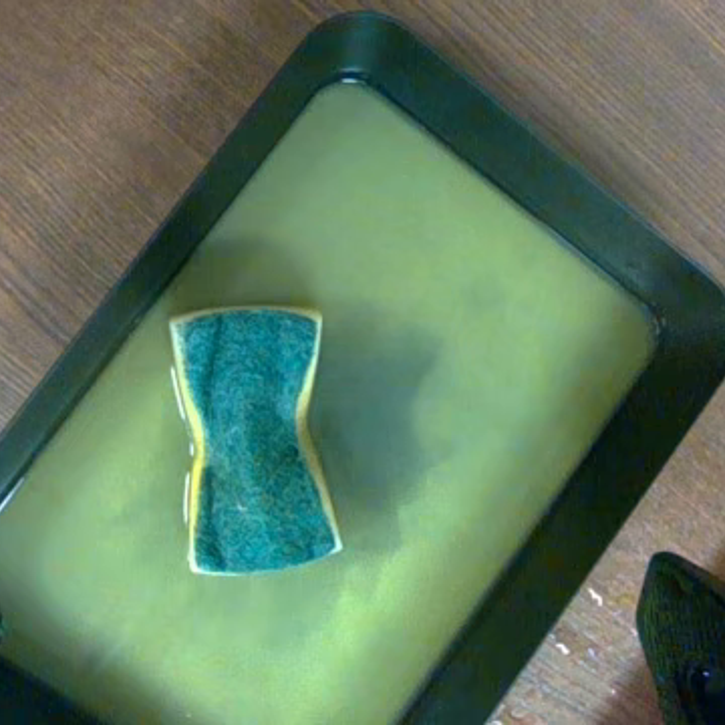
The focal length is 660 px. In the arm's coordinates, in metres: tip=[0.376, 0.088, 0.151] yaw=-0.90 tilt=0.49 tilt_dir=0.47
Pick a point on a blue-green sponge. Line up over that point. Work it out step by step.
Blue-green sponge: pixel (262, 516)
Going straight down, the gripper lands at: (280, 472)
Gap right in the image ≈ -0.006 m
Gap up in the image ≈ -0.014 m
Image right, in the arm's axes = (cos(yaw), sin(yaw)) = (cos(-0.90), sin(-0.90)) = (0.622, -0.783)
Image up, in the arm's axes = (-sin(yaw), cos(yaw)) = (0.783, 0.622)
Move = gap right × image right + gap up × image up = -0.006 × (0.622, -0.783) + (-0.014) × (0.783, 0.622) = (-0.015, -0.004) m
New position = tip + move = (0.376, 0.088) + (-0.015, -0.004) = (0.361, 0.084) m
Distance to move = √((-0.015)² + (-0.004)²) = 0.016 m
Lined up to begin with (within 0.02 m)? 0.016 < 0.02, so yes
